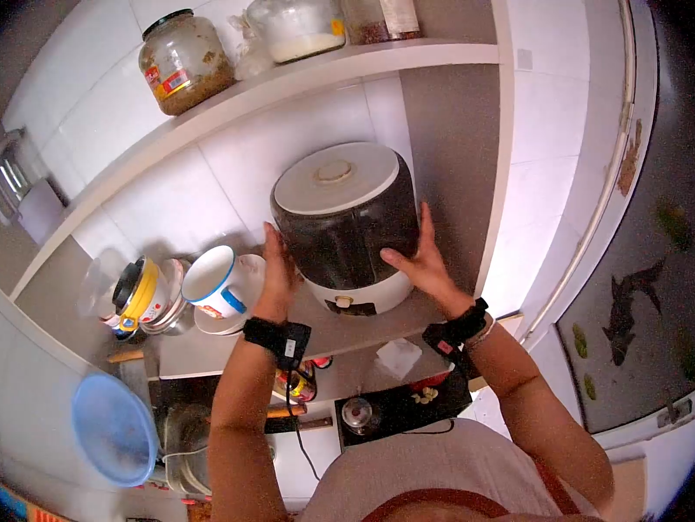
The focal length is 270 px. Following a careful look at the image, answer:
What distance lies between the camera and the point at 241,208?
552 mm

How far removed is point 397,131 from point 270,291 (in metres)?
0.374

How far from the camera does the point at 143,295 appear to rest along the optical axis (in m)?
0.431

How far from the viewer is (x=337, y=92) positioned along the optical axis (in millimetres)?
412

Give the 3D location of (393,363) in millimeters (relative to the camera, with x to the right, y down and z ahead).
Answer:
(127, 278, 684)

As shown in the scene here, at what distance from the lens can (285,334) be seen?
348 mm

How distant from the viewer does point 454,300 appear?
35.8 cm

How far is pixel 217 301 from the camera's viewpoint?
45.8cm

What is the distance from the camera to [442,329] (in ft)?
1.232

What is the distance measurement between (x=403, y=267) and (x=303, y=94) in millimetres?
352

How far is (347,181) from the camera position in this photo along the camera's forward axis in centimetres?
36.0

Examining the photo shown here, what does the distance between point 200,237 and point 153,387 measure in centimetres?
42.7

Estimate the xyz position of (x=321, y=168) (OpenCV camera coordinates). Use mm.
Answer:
(-40, -144, 396)

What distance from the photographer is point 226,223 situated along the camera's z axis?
1.867 ft

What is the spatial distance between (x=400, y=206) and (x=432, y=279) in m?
0.116

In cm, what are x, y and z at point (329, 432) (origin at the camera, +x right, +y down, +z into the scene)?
(-4.8, 49.4, 65.6)

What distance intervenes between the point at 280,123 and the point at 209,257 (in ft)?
0.988
